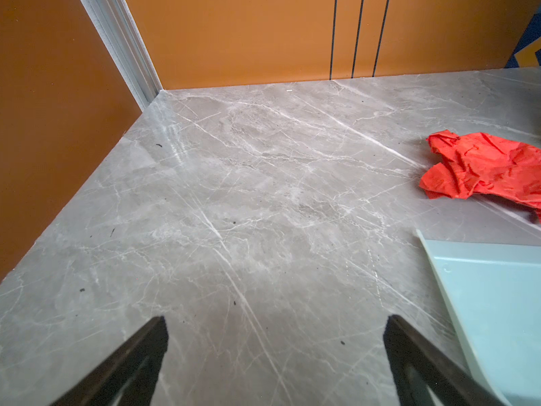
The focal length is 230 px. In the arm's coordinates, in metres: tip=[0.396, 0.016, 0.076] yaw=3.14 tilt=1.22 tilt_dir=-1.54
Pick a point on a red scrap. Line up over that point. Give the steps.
Red scrap: at (514, 179)
Spot straight below the gripper: (284, 362)
Gap right in the picture ≈ 0.199 m
Gap up in the picture ≈ 0.112 m
Picture right, in the arm's axes = (cos(yaw), sin(yaw)) = (cos(3.14), sin(3.14)) = (-1.000, 0.002)
Picture up, in the arm's axes = (-sin(yaw), cos(yaw)) = (-0.002, -1.000)
Move = gap right × picture right + gap up × picture up = 0.199 × (-1.000, 0.002) + 0.112 × (-0.002, -1.000) = (-0.199, -0.112) m
New position = tip + move = (0.396, 0.016) + (-0.199, -0.112) = (0.197, -0.096) m
Length of the move = √((-0.199)² + (-0.112)²) = 0.228 m
Lined up already (within 0.02 m)? 0.228 ≥ 0.02, so no
